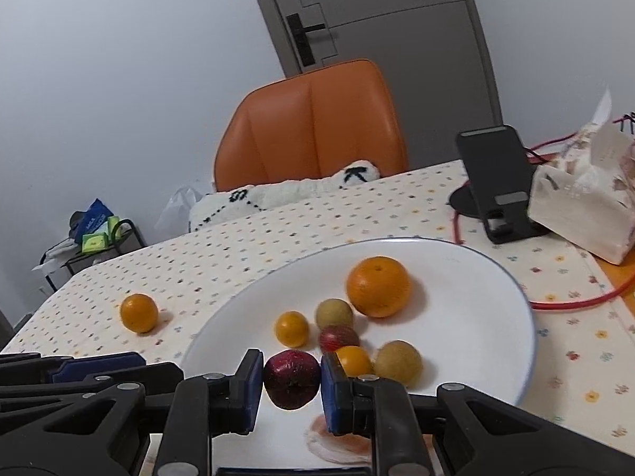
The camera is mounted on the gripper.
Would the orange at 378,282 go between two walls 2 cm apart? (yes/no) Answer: No.
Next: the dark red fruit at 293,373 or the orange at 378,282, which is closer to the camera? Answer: dark red fruit
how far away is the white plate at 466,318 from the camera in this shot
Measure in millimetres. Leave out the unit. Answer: 220
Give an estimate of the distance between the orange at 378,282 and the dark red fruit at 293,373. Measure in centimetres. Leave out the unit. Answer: 13.5
